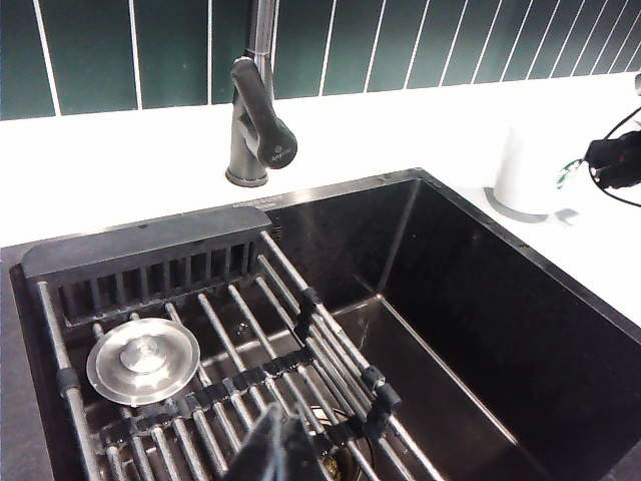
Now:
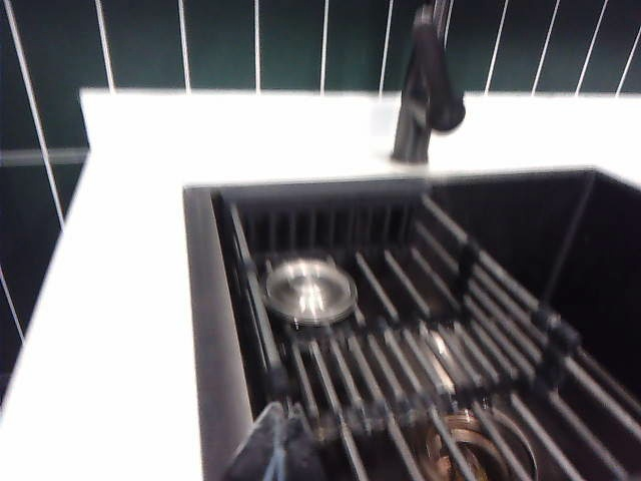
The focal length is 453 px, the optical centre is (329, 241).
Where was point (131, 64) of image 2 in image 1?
out of view
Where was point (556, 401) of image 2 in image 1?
[383, 445]
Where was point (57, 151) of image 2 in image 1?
out of view
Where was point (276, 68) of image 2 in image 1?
[79, 88]
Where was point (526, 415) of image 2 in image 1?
[360, 460]
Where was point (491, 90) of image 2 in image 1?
[325, 90]
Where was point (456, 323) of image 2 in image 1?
[299, 367]
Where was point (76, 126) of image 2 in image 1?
out of view
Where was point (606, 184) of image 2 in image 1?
[430, 188]
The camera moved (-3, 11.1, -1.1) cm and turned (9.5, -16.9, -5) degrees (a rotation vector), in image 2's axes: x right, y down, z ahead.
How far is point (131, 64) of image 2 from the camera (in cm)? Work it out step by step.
Same point in image 1: out of view, so can't triangulate
Depth: about 47.7 cm
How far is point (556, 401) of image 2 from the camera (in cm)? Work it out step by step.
Same point in image 1: (383, 445)
Lens distortion: small
Corrected for the turn = (383, 445) rotated by (-9.5, 16.9, 5) degrees = (515, 578)
Shift in y = 578 - 401 = 177 px
Pixels from centre = 578 - 241 = 337 px
Depth = (focal length * move down - pixels from centre * move ahead) / shift = (453 * 11.1 - 337 * (-1.1)) / 177 = (5028.3 - (-370.7)) / 177 = 5399 / 177 = 30.5 cm
